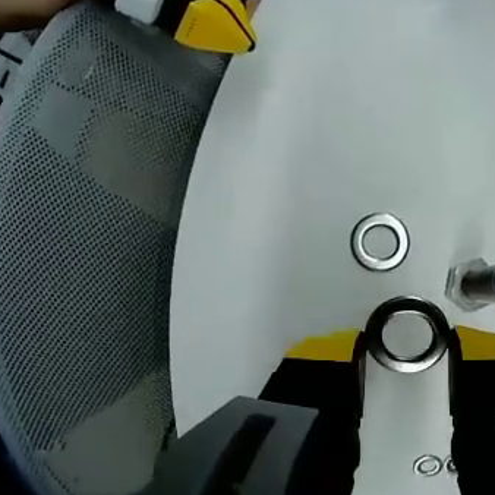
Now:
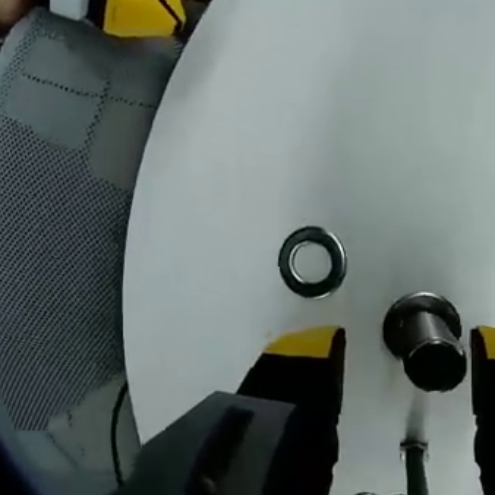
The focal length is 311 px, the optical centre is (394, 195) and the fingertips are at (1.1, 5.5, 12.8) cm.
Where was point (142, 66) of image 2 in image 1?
[188, 76]
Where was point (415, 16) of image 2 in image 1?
[437, 48]
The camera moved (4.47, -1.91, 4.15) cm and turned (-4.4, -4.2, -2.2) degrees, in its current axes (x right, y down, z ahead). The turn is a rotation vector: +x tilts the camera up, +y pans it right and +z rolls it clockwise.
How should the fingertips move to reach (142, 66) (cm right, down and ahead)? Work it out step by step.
In image 1: (188, 76)
Lens distortion: too large to triangulate
Depth by eye ≈ 16.5 cm
Right of the camera ≈ -19.5 cm
Down from the camera ≈ -10.0 cm
Offset = (right, down, depth) - fingertips = (-19.5, -10.0, 16.5) - (1.1, 5.5, 12.8) = (-20.6, -15.5, 3.7) cm
Would the fingertips close on that exact spot? no
